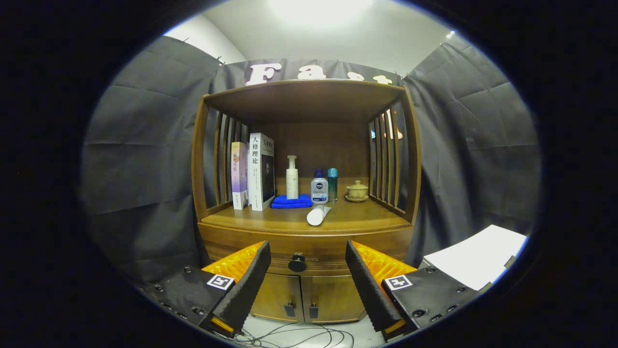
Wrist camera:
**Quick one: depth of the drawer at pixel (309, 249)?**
0.304 m.

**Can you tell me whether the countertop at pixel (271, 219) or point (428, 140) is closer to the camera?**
The countertop at pixel (271, 219) is nearer.

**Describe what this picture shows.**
A wooden cabinet holding books, bottles, a blue cloth and a small lidded pot stands in front of dark curtains, with two gripper jaws in the foreground.

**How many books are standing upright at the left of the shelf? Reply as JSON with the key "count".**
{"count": 2}

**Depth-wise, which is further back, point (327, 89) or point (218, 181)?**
My answer is point (218, 181).

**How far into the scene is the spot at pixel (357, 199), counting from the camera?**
Around 0.559 m.

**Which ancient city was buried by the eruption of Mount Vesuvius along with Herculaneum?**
Pompeii

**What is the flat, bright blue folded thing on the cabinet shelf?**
A folded cloth

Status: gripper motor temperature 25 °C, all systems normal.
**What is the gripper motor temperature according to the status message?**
The gripper motor temperature is 25 °C.

